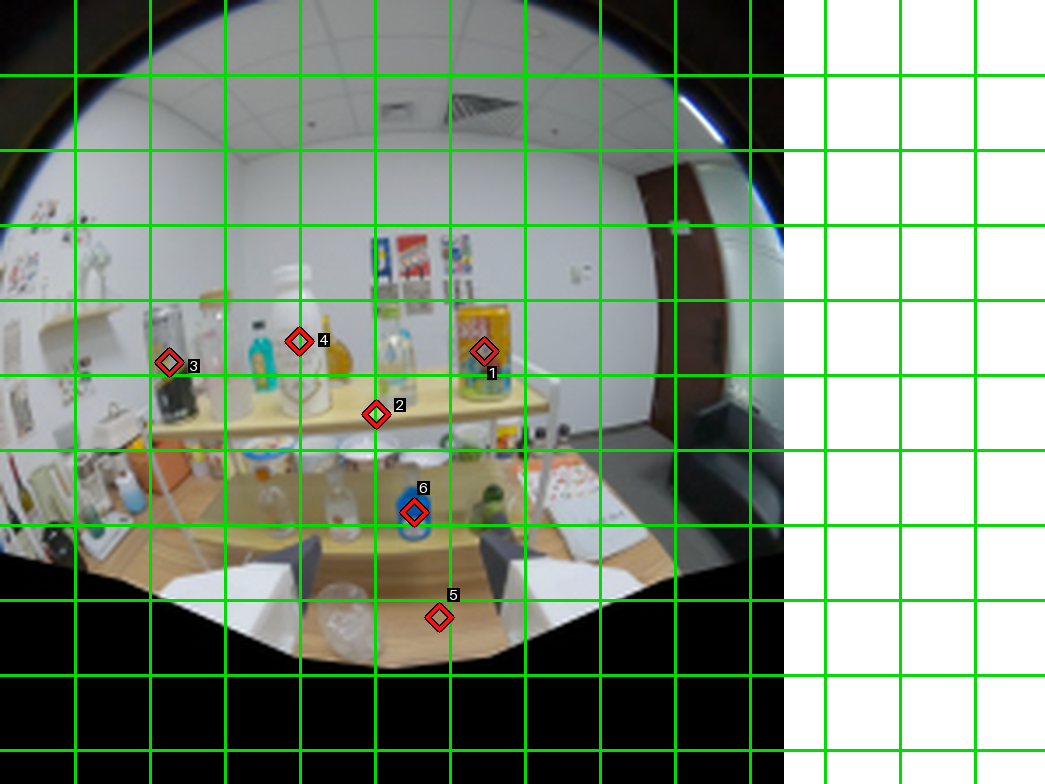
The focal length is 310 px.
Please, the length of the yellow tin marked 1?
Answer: about 0.086 m
